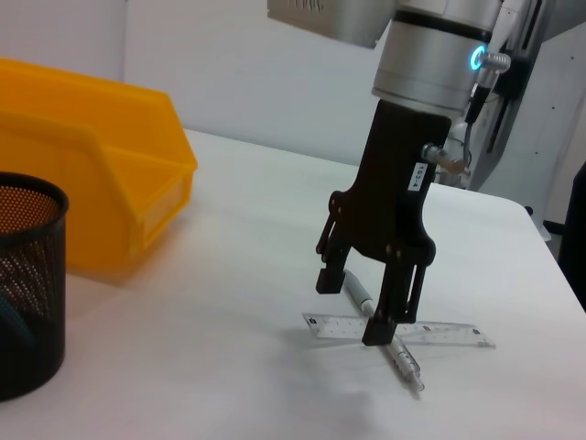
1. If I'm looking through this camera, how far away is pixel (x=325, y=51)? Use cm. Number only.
75.8
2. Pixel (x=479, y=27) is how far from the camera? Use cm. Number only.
28.8
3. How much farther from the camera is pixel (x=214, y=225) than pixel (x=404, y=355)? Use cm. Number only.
15.7
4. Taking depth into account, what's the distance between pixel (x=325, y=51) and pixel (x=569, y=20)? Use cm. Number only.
135.0
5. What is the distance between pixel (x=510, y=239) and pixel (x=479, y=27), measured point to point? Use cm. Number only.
40.3
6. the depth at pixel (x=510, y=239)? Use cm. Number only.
64.0
